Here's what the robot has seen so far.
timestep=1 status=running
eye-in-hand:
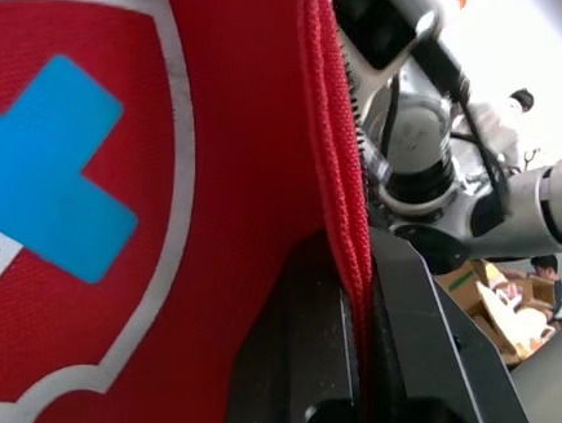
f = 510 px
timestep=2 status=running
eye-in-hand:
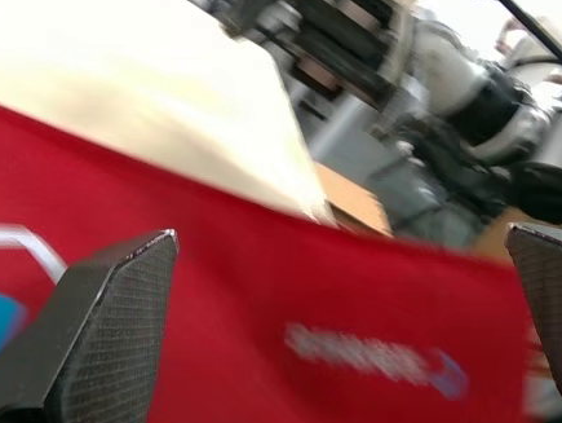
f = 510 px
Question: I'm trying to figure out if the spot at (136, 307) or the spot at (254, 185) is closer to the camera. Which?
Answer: The spot at (136, 307).

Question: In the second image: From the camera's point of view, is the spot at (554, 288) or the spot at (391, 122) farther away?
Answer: The spot at (391, 122).

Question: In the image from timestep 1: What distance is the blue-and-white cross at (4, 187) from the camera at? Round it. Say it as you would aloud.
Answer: Nine centimetres.

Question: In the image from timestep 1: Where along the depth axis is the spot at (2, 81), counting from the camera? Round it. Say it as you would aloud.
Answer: Nine centimetres.

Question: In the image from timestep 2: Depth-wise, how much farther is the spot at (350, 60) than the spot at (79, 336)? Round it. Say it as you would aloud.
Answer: Twenty centimetres.

